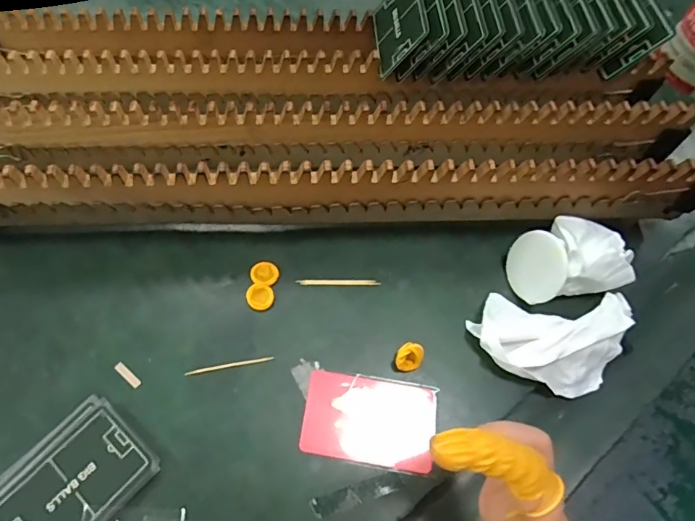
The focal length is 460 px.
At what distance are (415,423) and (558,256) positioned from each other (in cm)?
15.3

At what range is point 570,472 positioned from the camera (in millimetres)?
319

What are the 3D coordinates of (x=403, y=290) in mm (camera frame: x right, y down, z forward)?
(43, 23, 357)

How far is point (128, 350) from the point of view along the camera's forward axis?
0.32 m

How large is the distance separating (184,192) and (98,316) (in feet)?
0.37

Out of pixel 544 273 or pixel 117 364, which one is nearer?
pixel 117 364

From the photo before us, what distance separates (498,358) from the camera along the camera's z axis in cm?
32.4

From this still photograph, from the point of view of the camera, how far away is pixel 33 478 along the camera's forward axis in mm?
266

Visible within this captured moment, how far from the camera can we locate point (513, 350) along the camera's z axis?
32.5 cm

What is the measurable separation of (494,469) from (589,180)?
0.24m

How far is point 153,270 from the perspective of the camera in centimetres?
34.2

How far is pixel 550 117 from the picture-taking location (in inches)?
14.06

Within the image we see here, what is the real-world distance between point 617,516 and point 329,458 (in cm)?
102.2

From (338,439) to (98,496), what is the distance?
5.90 inches

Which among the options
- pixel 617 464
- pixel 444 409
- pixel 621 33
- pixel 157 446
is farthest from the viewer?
pixel 617 464

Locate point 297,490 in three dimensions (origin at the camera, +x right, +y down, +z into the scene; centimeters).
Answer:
(-3.2, 14.5, 28.5)

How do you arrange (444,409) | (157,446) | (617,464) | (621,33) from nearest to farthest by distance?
1. (157,446)
2. (444,409)
3. (621,33)
4. (617,464)

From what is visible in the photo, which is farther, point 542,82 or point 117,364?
point 542,82

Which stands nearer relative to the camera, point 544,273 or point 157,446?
point 157,446

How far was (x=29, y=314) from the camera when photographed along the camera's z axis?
0.32 metres

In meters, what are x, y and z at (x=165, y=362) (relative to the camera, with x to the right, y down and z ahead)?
(-0.129, 0.072, 0.314)

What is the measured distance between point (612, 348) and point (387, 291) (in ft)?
0.55

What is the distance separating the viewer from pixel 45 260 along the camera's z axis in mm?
343
